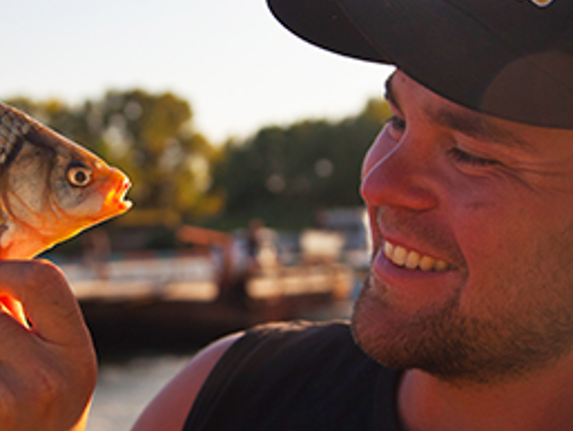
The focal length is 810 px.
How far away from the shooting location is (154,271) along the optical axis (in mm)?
30261

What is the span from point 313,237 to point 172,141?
10961mm

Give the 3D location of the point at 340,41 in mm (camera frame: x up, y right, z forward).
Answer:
(384, 113, 1838)

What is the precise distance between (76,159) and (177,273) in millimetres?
28230

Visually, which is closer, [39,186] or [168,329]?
[39,186]

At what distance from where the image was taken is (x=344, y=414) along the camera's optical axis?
1.83 m

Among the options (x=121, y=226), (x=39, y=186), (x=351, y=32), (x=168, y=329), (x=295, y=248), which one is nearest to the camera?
(x=39, y=186)

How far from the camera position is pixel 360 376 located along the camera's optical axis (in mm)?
1910

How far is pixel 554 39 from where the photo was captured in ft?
5.27

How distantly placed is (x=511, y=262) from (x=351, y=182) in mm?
51250

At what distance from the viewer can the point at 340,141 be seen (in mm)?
52419

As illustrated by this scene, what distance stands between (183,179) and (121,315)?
19961mm

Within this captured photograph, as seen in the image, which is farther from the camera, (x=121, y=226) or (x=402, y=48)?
(x=121, y=226)

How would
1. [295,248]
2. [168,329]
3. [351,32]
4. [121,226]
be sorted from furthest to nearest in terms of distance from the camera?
[121,226]
[295,248]
[168,329]
[351,32]

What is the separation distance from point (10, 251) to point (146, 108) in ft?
125

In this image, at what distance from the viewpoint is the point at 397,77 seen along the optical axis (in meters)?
1.80

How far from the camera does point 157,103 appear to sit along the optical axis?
38.4 meters

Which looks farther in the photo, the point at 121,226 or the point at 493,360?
the point at 121,226

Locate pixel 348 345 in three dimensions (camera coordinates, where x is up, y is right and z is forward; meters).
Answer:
(-0.32, 0.15, 2.02)

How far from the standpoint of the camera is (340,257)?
35.1 meters

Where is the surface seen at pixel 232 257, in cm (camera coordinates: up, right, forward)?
(-129, -165, 2470)

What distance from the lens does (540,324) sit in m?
1.66

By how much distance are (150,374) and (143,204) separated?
2205cm
